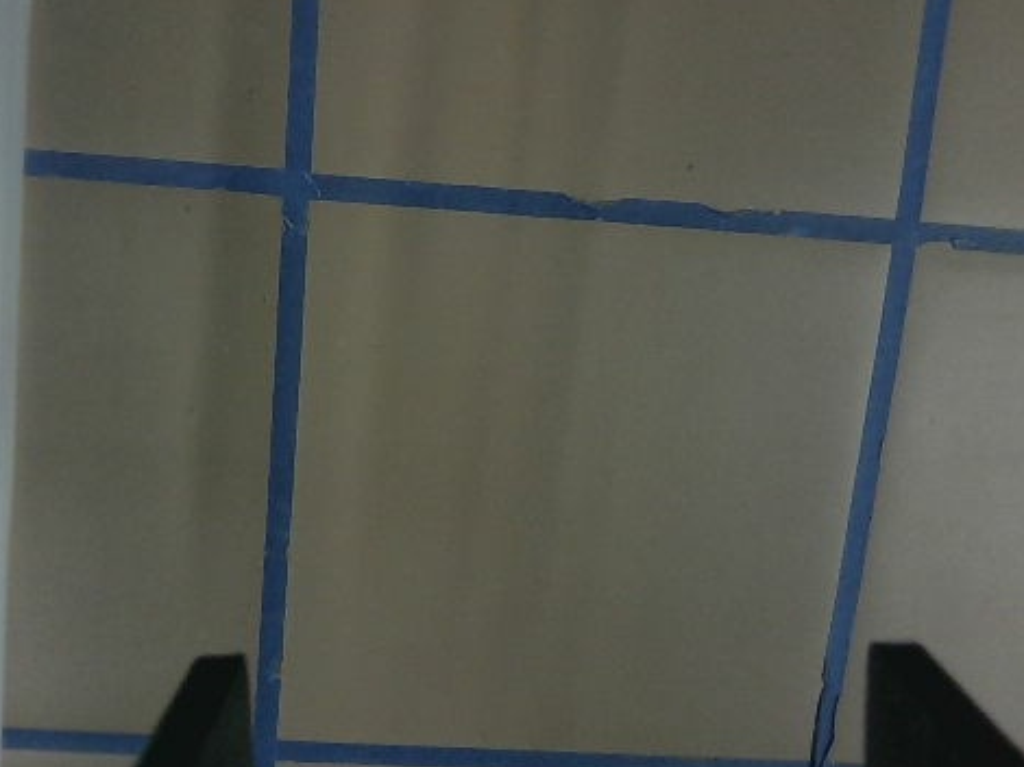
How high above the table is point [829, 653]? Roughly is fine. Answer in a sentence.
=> Its height is 0 centimeters.
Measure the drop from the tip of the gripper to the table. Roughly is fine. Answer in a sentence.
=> The tips are 24 centimeters up.
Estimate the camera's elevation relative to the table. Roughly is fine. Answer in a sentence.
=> The camera is at 39 centimeters.
